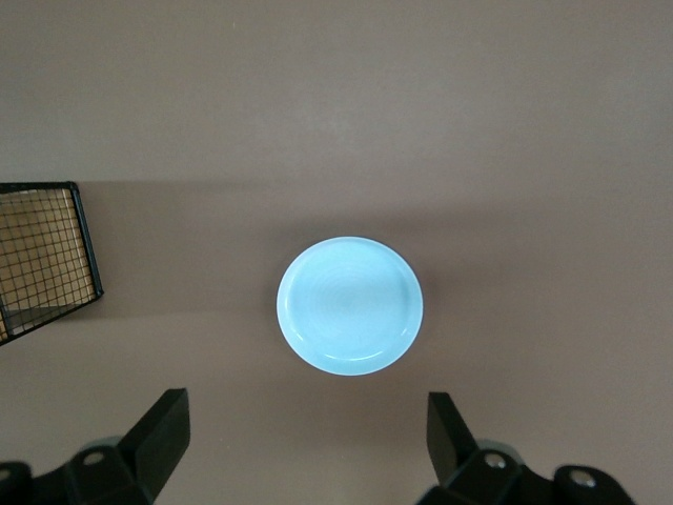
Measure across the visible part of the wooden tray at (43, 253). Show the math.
Real size ≈ 16.7 cm
Opposite edges: (51, 182), (51, 321)
Size in the image = 321 − 182 = 139 px
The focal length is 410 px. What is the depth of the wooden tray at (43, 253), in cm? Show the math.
Depth = focal length × real size / size in the image = 410 × 16.7 / 139 = 49.3 cm
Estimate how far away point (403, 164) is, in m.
0.49
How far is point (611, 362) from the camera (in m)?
0.53
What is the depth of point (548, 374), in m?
0.54
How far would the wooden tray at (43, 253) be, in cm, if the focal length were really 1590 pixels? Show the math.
Depth = focal length × real size / size in the image = 1590 × 16.7 / 139 = 191.0 cm
